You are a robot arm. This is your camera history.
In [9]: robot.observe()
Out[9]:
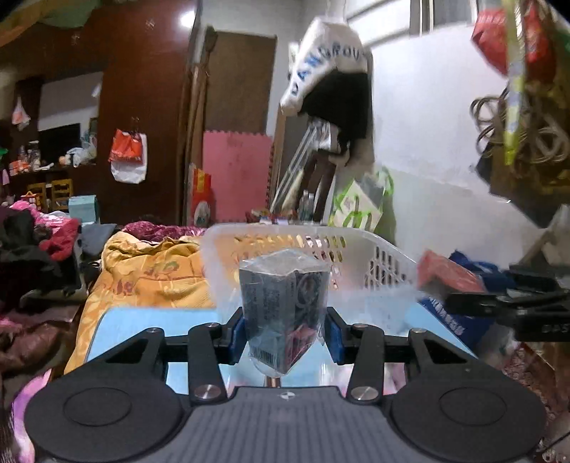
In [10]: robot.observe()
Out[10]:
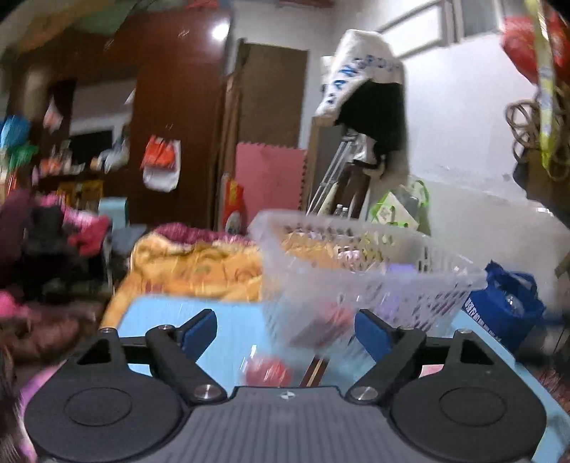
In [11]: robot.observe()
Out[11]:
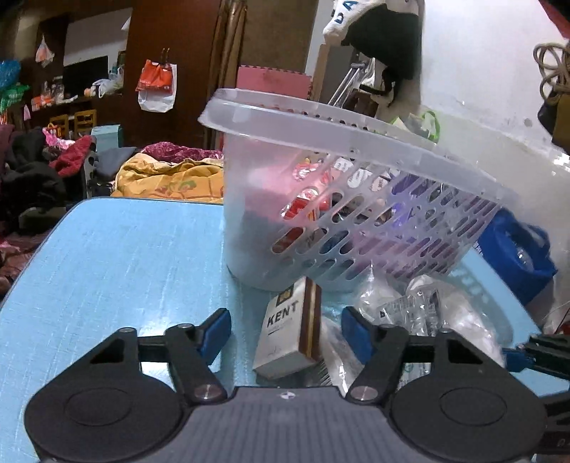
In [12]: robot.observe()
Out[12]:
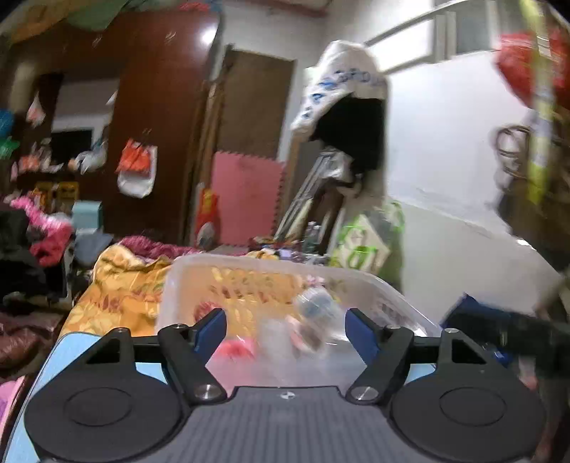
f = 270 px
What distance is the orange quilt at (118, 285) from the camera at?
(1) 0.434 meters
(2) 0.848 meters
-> (2) 0.848 meters
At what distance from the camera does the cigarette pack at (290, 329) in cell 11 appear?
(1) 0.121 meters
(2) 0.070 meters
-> (1) 0.121 meters
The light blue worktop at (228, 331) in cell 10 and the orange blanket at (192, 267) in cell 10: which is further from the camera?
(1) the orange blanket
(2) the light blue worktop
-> (1) the orange blanket
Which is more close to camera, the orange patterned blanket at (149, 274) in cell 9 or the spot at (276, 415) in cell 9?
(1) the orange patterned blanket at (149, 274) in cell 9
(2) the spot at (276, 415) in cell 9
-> (2) the spot at (276, 415) in cell 9
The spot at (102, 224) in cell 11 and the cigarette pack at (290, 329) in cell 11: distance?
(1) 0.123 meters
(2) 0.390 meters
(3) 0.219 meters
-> (3) 0.219 meters
